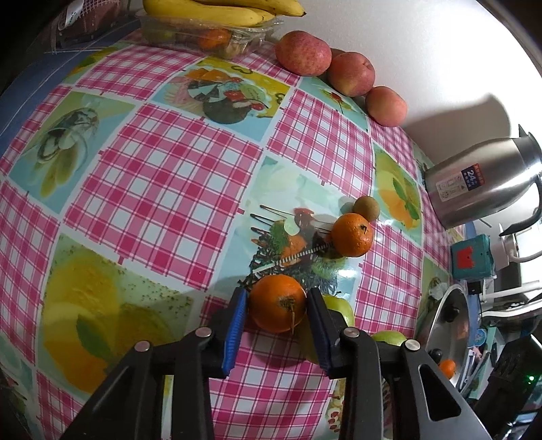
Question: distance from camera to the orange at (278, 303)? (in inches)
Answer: It's roughly 4.3 inches from the lens.

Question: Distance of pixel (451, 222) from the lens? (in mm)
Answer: Looks like 281 millimeters.

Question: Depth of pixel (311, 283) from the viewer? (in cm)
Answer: Its depth is about 15.7 centimeters.

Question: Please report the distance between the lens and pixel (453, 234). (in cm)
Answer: Looks like 31.9 centimeters.

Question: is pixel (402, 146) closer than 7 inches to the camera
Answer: no

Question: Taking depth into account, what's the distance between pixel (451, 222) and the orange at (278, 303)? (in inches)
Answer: About 14.7 inches apart.

